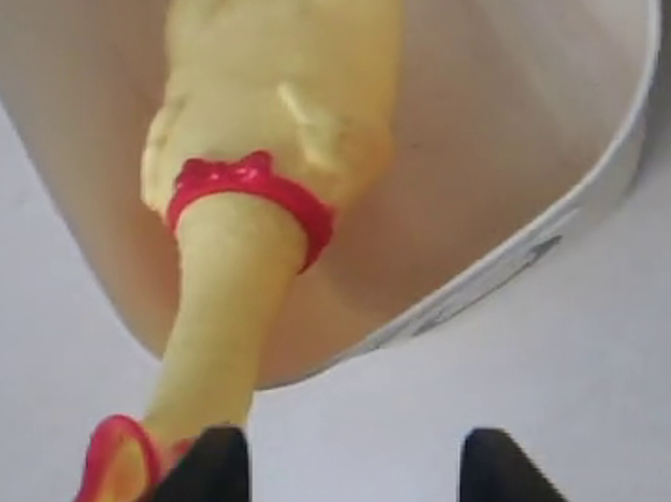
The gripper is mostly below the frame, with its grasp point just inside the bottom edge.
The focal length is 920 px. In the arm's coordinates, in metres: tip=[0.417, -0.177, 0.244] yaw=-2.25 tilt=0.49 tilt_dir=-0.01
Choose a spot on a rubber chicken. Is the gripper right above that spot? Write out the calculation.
Rubber chicken: at (268, 139)
Going straight down, the gripper lands at: (556, 342)
Error right in the image ≈ -0.072 m
Error up in the image ≈ 0.069 m
Image right, in the arm's axes = (cos(yaw), sin(yaw)) = (cos(-2.25), sin(-2.25)) = (-0.628, -0.778)
Image up, in the arm's axes = (-sin(yaw), cos(yaw)) = (0.778, -0.628)
Move = error right × image right + error up × image up = -0.072 × (-0.628, -0.778) + 0.069 × (0.778, -0.628) = (0.099, 0.013) m
New position = tip + move = (0.417, -0.177) + (0.099, 0.013) = (0.516, -0.164) m
Length of the move = √(0.099² + 0.013²) = 0.100 m
Lined up (within 0.02 m)? 0.100 ≥ 0.02, so no
